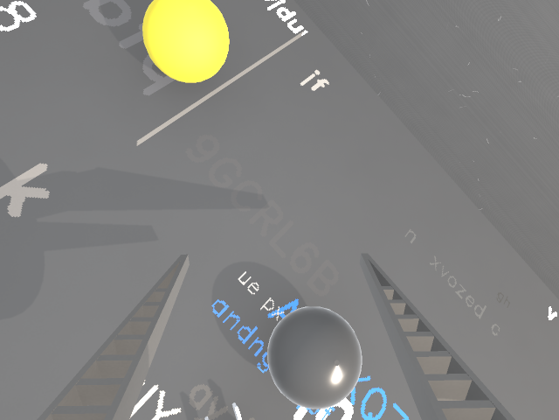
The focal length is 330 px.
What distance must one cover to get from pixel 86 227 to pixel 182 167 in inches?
2.11

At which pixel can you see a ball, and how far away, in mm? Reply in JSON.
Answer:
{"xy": [314, 357], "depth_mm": 132}

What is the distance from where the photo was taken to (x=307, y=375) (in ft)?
0.431

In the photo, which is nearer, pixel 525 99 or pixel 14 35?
pixel 14 35

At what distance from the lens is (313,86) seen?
0.218 metres

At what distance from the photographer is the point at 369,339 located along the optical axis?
18.7cm

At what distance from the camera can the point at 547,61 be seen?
0.442 metres

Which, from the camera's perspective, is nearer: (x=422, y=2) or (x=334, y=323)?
(x=334, y=323)

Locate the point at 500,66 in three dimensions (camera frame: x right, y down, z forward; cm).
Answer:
(32.1, -20.8, 48.2)

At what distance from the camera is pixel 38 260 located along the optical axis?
0.472 ft

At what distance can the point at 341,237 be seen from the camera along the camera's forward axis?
19.7 cm

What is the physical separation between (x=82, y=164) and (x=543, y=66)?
1.846 feet

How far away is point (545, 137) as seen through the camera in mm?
503

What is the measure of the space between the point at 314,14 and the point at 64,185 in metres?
0.623

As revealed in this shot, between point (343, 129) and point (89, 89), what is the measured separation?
0.485ft

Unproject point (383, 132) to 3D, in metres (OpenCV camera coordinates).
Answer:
(0.072, -0.053, 0.229)

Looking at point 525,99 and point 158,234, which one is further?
point 525,99

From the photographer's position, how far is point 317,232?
192mm
